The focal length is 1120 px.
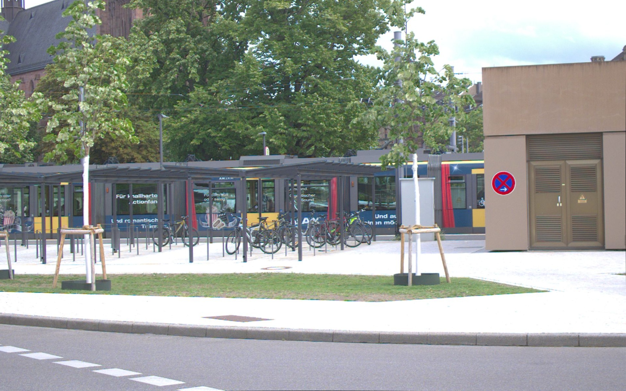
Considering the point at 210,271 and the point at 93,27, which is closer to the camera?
the point at 93,27

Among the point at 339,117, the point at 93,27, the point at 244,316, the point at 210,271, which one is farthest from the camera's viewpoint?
the point at 339,117

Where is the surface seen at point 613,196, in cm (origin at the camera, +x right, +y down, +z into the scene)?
(736, 12, 2714)

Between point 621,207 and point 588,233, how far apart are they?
3.43ft

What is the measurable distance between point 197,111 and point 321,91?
860 cm

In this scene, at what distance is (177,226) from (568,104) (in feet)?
49.6

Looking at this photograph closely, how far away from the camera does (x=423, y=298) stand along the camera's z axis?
17126 millimetres

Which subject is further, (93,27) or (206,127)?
(206,127)

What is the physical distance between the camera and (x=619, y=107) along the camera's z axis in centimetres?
2680

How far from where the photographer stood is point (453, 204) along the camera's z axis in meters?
40.8

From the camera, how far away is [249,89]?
77.1m

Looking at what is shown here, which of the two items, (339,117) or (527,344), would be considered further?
(339,117)

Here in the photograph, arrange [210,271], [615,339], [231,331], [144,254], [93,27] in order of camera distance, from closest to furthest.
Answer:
1. [615,339]
2. [231,331]
3. [93,27]
4. [210,271]
5. [144,254]

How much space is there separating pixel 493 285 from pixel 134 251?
1696cm

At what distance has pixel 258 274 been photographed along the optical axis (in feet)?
84.4

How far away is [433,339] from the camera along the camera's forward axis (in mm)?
11487

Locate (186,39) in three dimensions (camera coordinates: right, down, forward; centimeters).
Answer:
(-868, -1054, 7785)

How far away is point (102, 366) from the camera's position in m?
9.99

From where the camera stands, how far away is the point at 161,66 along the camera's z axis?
7571 cm

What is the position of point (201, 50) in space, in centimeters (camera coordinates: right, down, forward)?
(-777, -999, 7970)

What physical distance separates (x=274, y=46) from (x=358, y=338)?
62.4 metres

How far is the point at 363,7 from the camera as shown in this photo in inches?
2866

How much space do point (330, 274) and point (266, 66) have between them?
48.7 metres
